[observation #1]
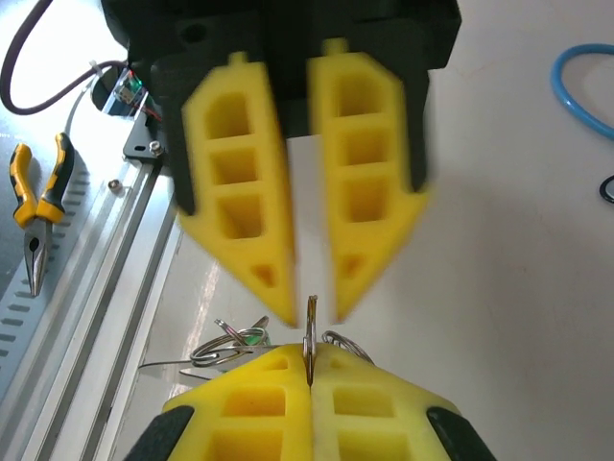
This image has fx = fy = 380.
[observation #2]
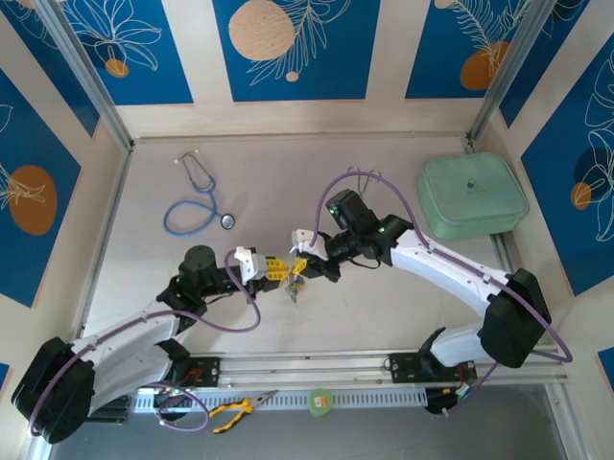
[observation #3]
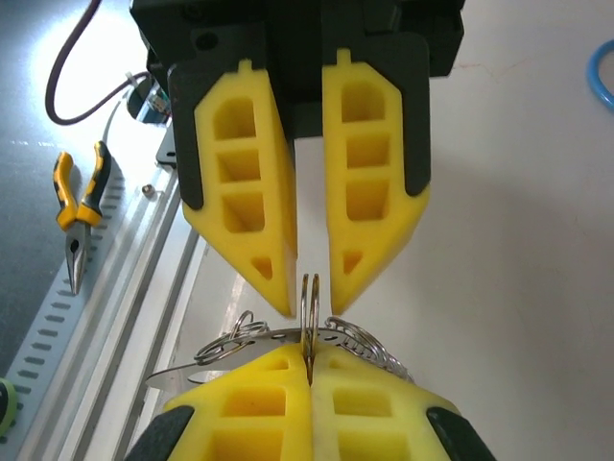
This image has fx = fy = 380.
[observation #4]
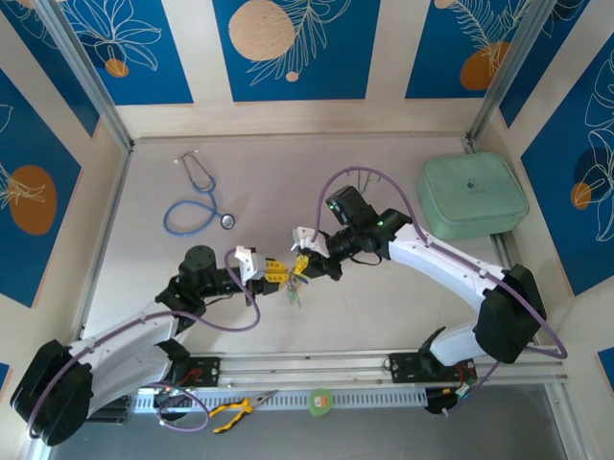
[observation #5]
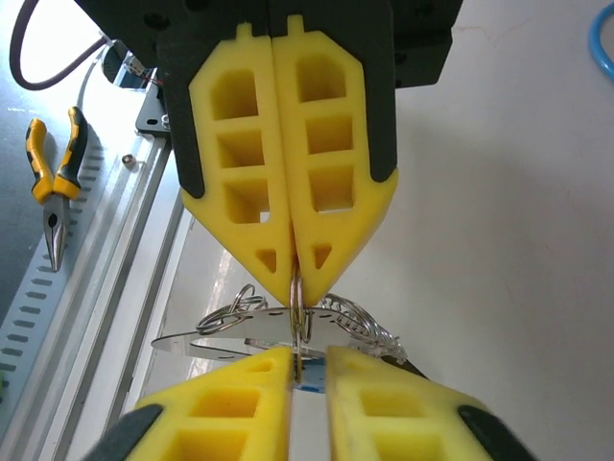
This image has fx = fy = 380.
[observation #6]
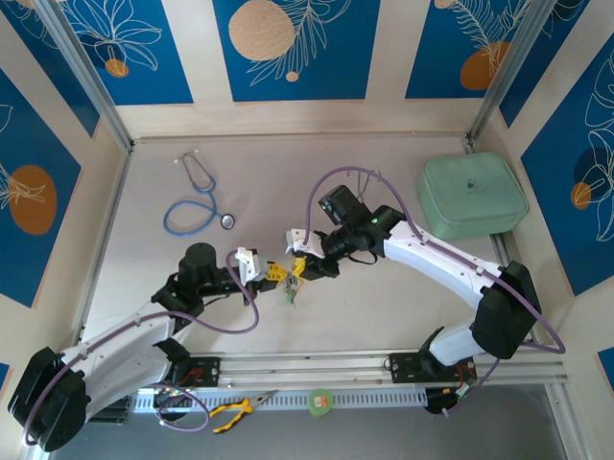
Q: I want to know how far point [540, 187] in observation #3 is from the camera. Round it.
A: 32 cm
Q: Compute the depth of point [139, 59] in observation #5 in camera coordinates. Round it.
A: 11 cm
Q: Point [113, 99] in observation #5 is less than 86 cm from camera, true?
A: Yes
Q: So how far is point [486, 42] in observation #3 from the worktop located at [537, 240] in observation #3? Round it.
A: 24 cm
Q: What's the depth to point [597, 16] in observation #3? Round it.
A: 41 cm
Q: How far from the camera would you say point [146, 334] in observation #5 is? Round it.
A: 28 cm
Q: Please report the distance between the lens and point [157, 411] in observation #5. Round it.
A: 6 cm
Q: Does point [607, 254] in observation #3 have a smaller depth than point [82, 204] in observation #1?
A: Yes
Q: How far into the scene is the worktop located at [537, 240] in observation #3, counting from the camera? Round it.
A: 30 cm
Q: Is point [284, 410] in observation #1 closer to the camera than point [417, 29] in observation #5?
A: Yes
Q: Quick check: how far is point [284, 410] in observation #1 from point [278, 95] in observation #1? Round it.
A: 10 cm
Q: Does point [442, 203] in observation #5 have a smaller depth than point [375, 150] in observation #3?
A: No
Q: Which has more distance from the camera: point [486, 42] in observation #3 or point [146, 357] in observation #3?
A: Point [486, 42] in observation #3
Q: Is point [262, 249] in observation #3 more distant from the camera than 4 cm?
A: Yes
